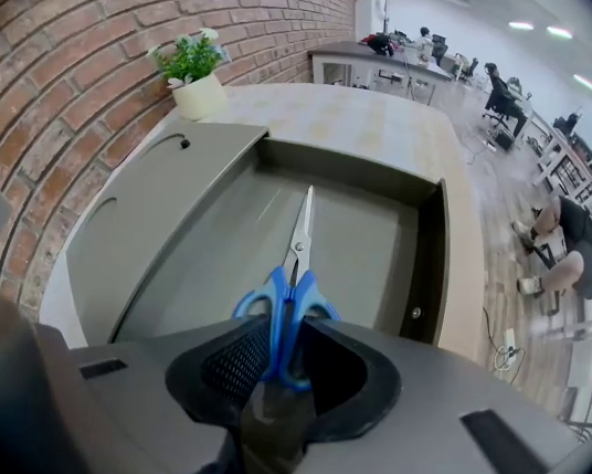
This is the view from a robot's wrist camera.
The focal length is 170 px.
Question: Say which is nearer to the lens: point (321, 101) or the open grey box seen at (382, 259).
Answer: the open grey box seen at (382, 259)

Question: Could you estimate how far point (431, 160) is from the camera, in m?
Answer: 0.166 meters

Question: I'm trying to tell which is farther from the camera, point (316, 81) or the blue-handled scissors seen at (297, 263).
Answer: point (316, 81)

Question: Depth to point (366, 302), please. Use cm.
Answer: 10.7 centimeters

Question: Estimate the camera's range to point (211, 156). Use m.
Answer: 0.126 meters

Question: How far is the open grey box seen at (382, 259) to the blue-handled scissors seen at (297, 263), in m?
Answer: 0.065 meters

